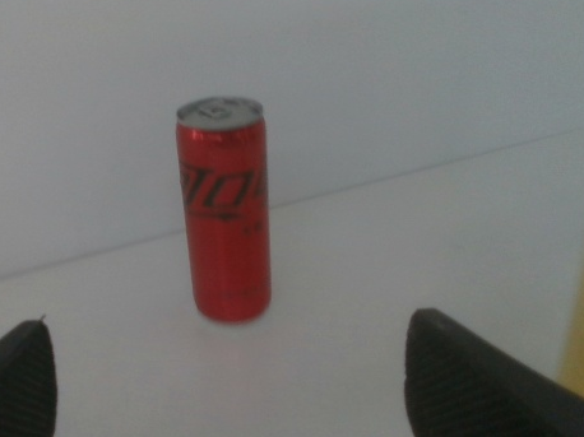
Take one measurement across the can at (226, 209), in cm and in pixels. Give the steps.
True size: about 5.1 cm
Endpoints: (184, 211), (268, 208)
Apparent size = sqrt((268 - 184)^2 + (211 - 208)^2) = 84 px
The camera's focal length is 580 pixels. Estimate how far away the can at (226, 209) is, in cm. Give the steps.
Distance = focal length * true size / apparent size = 580 * 5.1 / 84 = 35.2 cm
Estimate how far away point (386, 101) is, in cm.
54.6
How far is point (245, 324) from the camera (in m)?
0.404
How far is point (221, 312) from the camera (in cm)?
38.9
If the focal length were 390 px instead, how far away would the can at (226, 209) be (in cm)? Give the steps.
Distance = focal length * true size / apparent size = 390 * 5.1 / 84 = 23.7 cm
